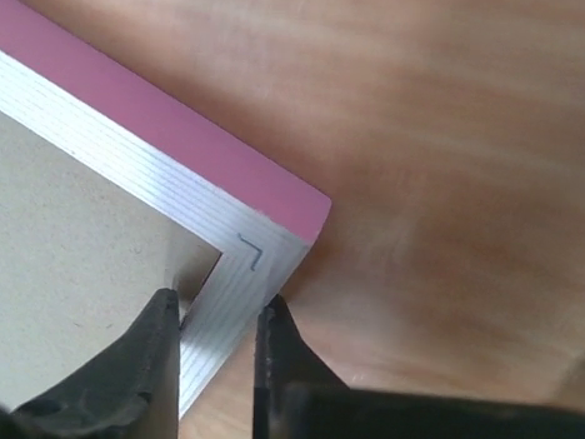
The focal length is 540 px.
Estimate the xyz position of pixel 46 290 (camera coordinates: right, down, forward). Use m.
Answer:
(-0.081, 0.023, 0.168)

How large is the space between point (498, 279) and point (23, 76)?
4.62 inches

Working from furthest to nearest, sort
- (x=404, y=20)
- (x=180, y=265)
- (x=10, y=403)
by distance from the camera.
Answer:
(x=10, y=403) > (x=180, y=265) > (x=404, y=20)

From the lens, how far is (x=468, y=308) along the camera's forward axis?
0.13 metres

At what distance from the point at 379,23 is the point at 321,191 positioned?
0.04 m

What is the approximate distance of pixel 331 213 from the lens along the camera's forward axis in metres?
0.13

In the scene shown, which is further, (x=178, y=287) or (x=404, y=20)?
(x=178, y=287)

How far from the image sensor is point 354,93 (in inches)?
4.46

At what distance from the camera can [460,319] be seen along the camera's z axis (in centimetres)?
13.7

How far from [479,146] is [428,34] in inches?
0.98

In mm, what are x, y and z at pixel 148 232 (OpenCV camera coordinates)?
(-39, 3, 141)

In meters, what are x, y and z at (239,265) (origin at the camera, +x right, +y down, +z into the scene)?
(-0.013, 0.011, 0.128)

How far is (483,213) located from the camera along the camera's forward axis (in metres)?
0.12

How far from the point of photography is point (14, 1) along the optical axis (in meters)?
0.12

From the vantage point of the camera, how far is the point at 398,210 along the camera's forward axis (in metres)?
0.13

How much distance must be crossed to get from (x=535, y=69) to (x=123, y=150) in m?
0.08

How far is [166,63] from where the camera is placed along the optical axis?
121 mm

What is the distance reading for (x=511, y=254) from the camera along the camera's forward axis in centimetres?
12.3

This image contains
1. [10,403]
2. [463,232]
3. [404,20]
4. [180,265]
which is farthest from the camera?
[10,403]

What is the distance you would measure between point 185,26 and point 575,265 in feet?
0.32

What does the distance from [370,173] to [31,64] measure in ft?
0.26

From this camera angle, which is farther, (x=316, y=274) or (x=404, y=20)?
(x=316, y=274)

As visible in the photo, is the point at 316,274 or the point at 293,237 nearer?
the point at 293,237
